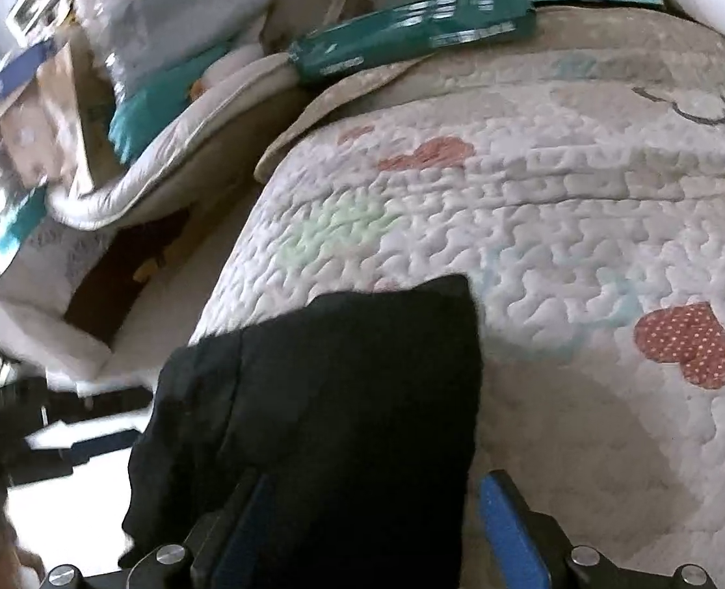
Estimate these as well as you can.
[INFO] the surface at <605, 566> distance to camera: 6 centimetres.
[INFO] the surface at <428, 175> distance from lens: 31 centimetres.
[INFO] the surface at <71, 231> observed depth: 95 centimetres.
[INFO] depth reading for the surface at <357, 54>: 47 centimetres.
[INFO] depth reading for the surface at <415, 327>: 17 centimetres.
